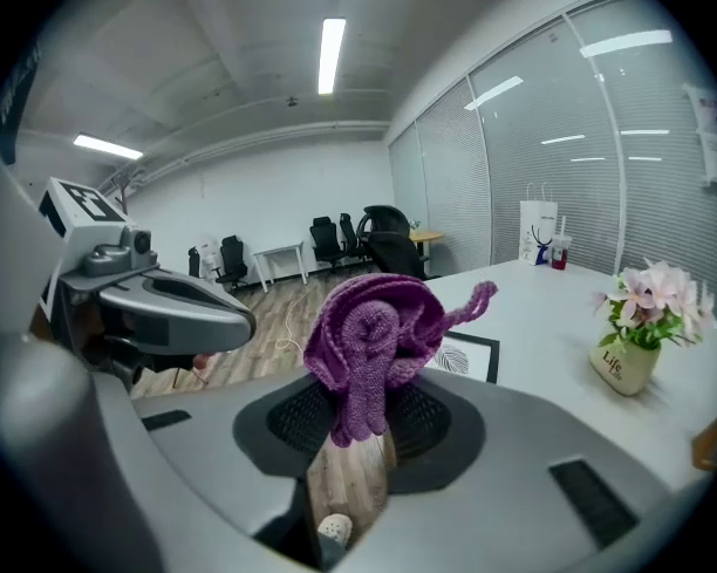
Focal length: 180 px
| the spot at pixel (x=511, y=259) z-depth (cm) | 126 |
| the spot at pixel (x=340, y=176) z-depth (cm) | 317 |
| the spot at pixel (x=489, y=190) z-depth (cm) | 128 |
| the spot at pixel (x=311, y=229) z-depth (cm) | 324 |
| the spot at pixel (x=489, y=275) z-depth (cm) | 57 |
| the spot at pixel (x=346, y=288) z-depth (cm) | 9 |
